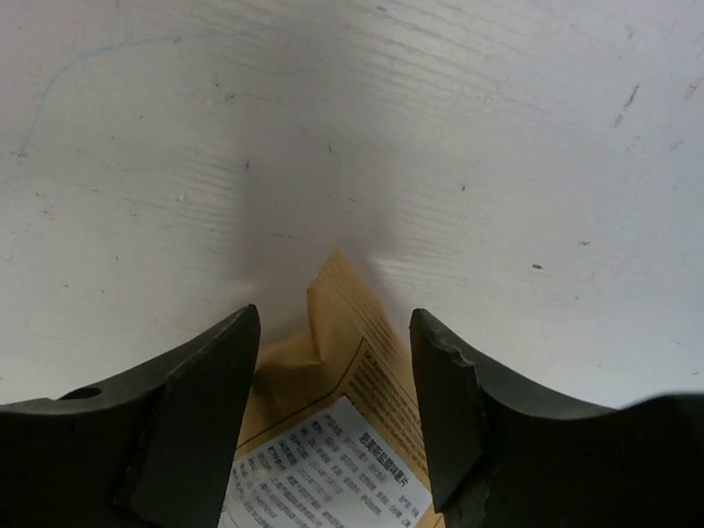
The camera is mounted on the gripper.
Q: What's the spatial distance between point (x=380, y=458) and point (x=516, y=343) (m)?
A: 0.098 meters
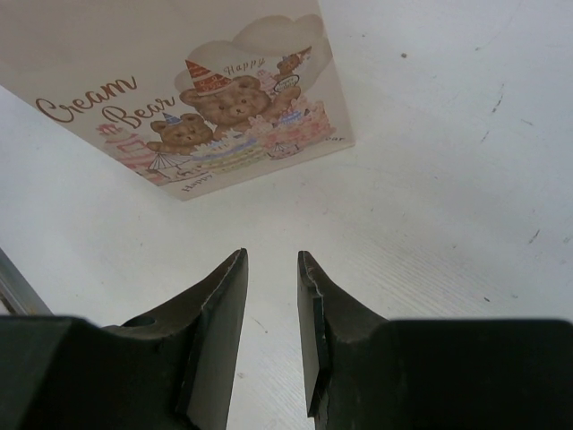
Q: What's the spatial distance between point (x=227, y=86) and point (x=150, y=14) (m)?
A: 0.071 meters
